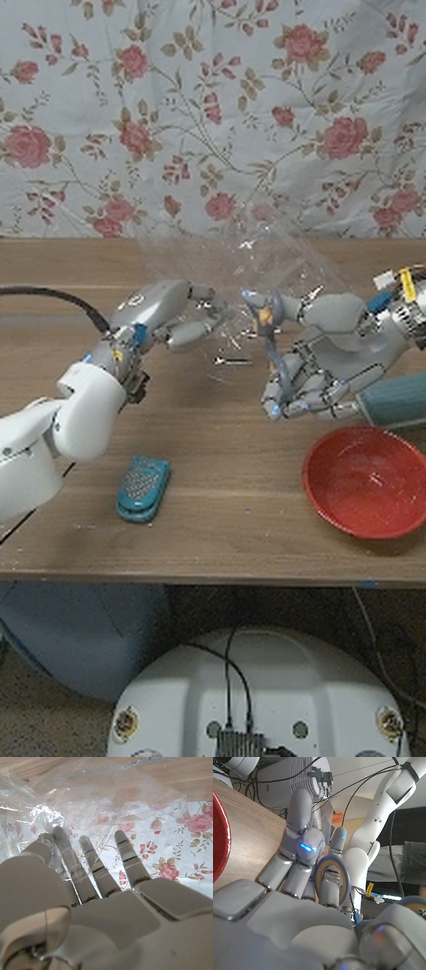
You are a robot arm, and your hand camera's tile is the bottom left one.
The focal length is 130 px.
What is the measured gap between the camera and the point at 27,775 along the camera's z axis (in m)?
0.237

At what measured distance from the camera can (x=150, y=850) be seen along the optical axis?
53.0cm

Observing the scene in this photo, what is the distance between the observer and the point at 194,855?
1.626 ft

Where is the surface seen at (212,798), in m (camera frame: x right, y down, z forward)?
(0.269, -0.159, 0.440)

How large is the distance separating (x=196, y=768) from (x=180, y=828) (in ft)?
0.793

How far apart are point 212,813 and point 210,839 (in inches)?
2.62

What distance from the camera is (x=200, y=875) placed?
0.496 m

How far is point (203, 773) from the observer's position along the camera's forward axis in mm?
294

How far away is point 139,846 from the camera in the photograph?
53.9 cm

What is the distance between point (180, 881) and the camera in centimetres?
51.0

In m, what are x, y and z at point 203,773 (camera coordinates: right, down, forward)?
(0.166, -0.149, 0.294)

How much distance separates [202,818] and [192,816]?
2.6 cm

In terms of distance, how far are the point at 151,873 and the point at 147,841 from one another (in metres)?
0.108

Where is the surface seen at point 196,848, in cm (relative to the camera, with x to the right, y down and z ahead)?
(26.5, -4.2, 49.2)

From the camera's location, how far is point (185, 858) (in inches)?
19.83

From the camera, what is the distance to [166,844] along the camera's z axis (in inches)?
20.23
